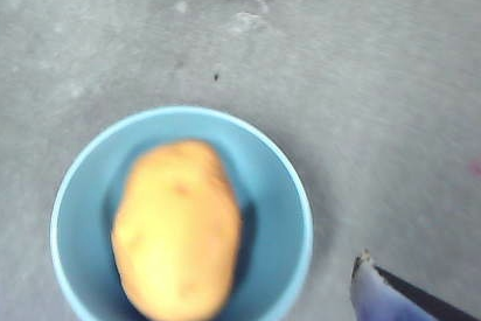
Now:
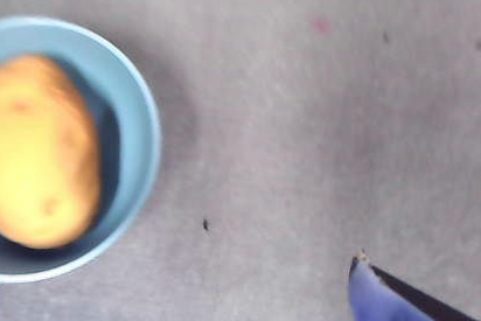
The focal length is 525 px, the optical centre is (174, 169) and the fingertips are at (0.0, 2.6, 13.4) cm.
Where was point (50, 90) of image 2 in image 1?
[211, 179]
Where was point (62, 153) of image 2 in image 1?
[208, 242]
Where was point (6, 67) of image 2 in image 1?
[175, 149]
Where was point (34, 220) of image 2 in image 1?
[167, 300]
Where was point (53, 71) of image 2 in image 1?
[215, 161]
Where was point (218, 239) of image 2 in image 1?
out of view
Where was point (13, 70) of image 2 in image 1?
[181, 154]
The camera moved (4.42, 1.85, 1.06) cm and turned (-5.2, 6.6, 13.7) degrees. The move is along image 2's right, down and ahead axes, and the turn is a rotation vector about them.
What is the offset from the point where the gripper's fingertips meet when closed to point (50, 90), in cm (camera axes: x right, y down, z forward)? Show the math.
In image 1: (211, 179)
Lens distortion: small
Corrected for the turn = (211, 179) rotated by (5.2, -6.6, -13.7) degrees = (147, 130)
Disparity in x = 147 − 50 = 97 px
Pixels from centre = 147 − 174 = -27 px
Depth = (focal length × move right − pixels from centre × move ahead) / disparity = (525 × 4.42 − (-27) × 1.06) / 97 = (2320.5 − (-28.62)) / 97 = 2349.12 / 97 = 24.2 cm
Right of the camera = (x − centre x) × depth / focal length = (50 − 174) × 24.2 / 525 = -5.7 cm
Down from the camera = (y − centre y) × depth / focal length = (90 − 169) × 24.2 / 525 = -3.6 cm
Offset = (right, down, depth) − fingertips = (-5.7, -3.6, 24.2) − (0.0, 2.6, 13.4) = (-5.7, -6.2, 10.8) cm
Between the fingers? no
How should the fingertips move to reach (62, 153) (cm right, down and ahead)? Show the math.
In image 1: (208, 242)
Lens distortion: small
Corrected for the turn = (208, 242) rotated by (5.2, -6.6, -13.7) degrees = (158, 191)
Disparity in x = 158 − 62 = 96 px
Pixels from centre = 158 − 174 = -16 px
Depth = (focal length × move right − pixels from centre × move ahead) / disparity = (525 × 4.42 − (-16) × 1.06) / 96 = (2320.5 − (-16.96)) / 96 = 2337.46 / 96 = 24.3 cm
Right of the camera = (x − centre x) × depth / focal length = (62 − 174) × 24.3 / 525 = -5.2 cm
Down from the camera = (y − centre y) × depth / focal length = (153 − 169) × 24.3 / 525 = -0.7 cm
Offset = (right, down, depth) − fingertips = (-5.2, -0.7, 24.3) − (0.0, 2.6, 13.4) = (-5.2, -3.3, 10.9) cm
Between the fingers? no
